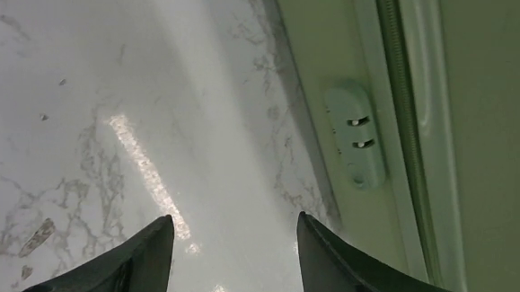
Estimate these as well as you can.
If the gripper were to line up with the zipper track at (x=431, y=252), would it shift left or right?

right

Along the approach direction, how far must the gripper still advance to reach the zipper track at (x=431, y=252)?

roughly 3.5 cm

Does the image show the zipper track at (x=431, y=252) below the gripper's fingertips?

yes

